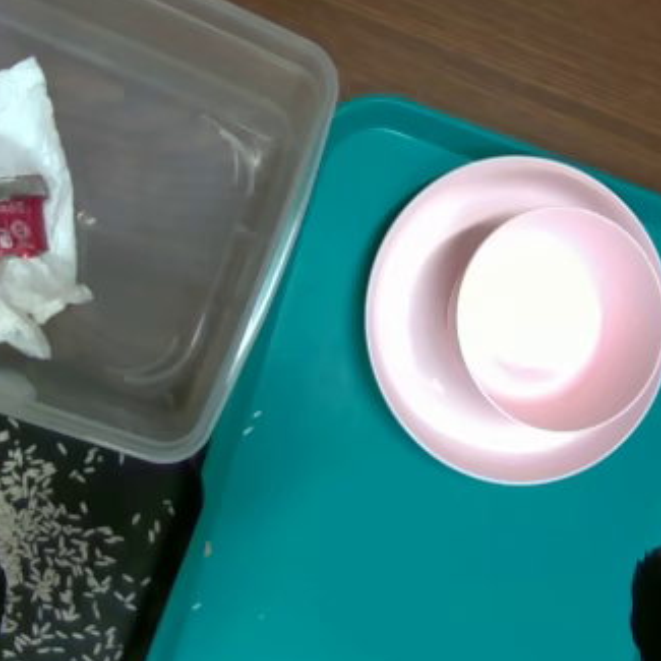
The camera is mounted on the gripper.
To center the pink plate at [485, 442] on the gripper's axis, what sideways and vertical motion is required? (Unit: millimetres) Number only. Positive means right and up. [+94, -149]
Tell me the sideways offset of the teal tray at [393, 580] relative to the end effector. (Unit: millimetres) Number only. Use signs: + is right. +42
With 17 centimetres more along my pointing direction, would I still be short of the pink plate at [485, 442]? Yes.
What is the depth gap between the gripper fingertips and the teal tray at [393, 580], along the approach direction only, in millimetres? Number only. 211
